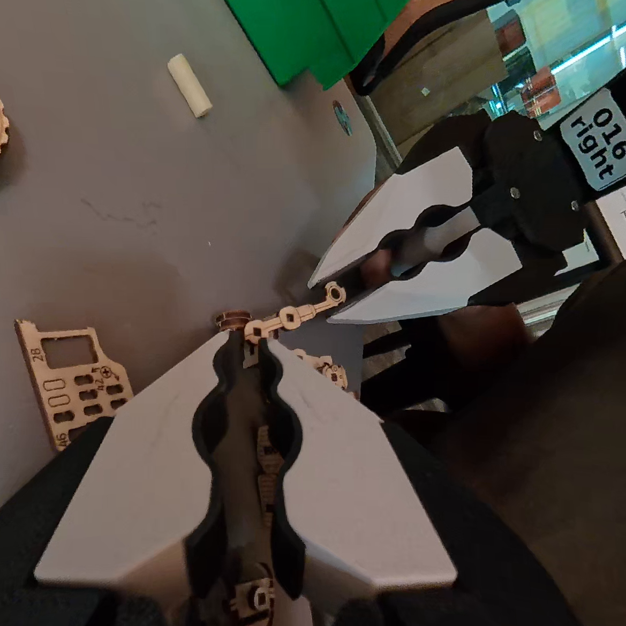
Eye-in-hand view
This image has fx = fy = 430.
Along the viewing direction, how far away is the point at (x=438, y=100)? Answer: approx. 418.2 cm
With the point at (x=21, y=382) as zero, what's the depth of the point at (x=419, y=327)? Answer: approx. 29.5 cm
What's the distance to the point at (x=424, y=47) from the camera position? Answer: approx. 395.4 cm
